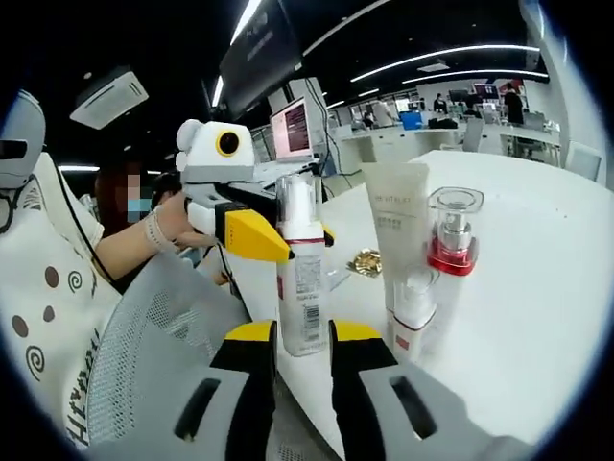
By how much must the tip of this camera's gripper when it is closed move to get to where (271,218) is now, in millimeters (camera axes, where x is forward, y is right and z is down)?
(50, -40, -66)

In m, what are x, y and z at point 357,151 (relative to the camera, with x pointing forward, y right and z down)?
(3.541, 1.005, -1.502)

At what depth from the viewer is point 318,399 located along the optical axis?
157mm

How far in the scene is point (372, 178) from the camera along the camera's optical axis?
149mm

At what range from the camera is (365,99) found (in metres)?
4.336

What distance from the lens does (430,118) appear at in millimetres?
2151

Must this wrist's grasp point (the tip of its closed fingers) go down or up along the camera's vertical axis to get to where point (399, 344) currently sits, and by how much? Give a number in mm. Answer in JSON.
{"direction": "down", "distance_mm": 46}

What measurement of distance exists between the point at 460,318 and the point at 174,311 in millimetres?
370

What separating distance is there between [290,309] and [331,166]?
13.062 feet

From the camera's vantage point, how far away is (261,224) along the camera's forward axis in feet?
0.395

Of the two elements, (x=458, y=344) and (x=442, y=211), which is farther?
(x=458, y=344)

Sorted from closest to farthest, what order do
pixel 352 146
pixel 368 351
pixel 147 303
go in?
pixel 368 351 < pixel 147 303 < pixel 352 146

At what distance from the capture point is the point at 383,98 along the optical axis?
418.9 centimetres

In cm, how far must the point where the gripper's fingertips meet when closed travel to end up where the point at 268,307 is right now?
21.2

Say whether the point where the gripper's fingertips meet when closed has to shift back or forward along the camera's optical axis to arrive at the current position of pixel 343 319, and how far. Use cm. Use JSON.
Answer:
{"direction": "forward", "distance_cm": 12.0}

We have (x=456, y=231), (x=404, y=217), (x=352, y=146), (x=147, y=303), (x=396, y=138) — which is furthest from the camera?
(x=352, y=146)

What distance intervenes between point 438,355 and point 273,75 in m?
0.783

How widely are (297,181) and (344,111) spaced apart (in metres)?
5.596

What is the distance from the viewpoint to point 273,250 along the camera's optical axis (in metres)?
0.114

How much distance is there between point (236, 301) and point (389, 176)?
0.324m

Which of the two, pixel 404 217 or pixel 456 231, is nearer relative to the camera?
pixel 456 231

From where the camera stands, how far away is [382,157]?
8.925 ft

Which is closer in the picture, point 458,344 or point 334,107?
point 458,344

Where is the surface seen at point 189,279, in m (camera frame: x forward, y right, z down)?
(0.276, -0.180, 0.077)

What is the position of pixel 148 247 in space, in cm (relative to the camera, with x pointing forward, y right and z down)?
(22.4, -22.0, 2.3)

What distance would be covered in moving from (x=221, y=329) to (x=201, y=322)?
0.033 meters

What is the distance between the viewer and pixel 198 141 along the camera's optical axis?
0.164 metres
